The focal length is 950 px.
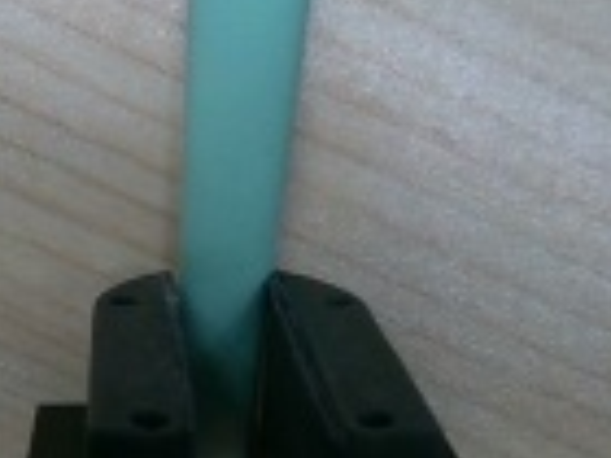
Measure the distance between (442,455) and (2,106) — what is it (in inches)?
2.49

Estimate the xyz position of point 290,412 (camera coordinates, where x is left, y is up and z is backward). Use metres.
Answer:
(0.002, -0.016, -0.083)

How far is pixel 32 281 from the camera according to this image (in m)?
0.107

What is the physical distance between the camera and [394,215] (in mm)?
111

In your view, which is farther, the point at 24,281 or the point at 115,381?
the point at 24,281

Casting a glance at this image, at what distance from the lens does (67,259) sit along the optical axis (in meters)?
0.107

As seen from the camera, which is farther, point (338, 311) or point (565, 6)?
point (565, 6)

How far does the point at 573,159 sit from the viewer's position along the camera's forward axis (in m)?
0.113

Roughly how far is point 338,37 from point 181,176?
0.023m

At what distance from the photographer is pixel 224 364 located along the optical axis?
91 mm

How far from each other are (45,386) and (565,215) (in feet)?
0.205

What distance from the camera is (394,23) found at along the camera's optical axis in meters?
0.110

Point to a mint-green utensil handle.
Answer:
(259, 32)

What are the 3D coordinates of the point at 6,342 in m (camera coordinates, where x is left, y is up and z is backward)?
(0.035, -0.013, -0.107)

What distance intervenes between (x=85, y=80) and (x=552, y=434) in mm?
67

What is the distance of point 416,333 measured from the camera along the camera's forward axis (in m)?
0.112

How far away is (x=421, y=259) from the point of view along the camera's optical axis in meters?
0.112

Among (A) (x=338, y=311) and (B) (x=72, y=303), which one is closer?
(A) (x=338, y=311)
